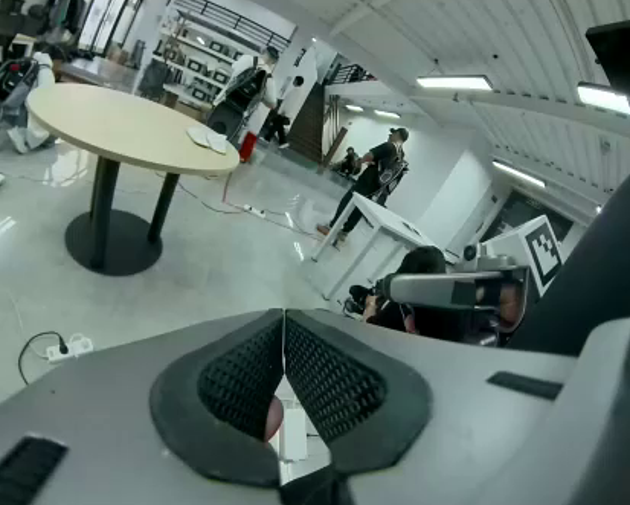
Range to the point at (374, 9), in meters? Format: JSON
Answer: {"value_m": 1.73}
Measure the point at (362, 51) to the point at (199, 315), straight line. [meters] Format: JSON
Answer: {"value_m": 4.79}
depth of the point at (221, 168)
[meters] Format: JSON
Answer: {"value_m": 0.80}
